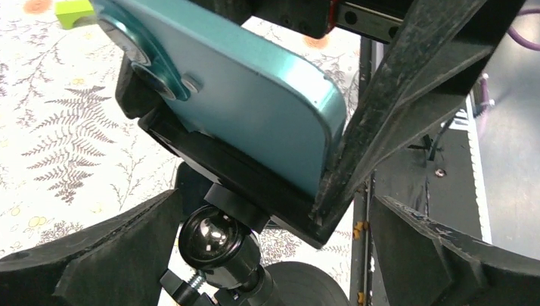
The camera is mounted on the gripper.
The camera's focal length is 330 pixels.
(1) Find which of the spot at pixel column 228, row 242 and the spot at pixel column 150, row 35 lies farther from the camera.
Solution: The spot at pixel column 228, row 242
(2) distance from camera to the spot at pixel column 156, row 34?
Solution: About 7.4 centimeters
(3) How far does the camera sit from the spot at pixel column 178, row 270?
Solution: About 31.5 centimeters
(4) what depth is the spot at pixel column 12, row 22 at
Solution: About 46.6 centimeters
